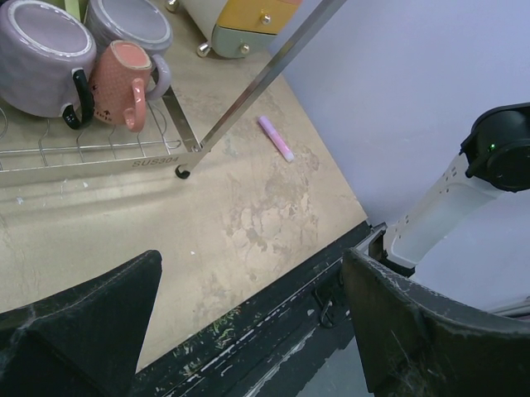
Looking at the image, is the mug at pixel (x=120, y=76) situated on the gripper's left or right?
Left.
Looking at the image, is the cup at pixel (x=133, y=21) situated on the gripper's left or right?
Left.
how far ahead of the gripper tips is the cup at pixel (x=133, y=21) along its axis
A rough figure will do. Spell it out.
Thirty-six centimetres.
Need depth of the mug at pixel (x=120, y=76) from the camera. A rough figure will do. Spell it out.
Thirty-six centimetres.
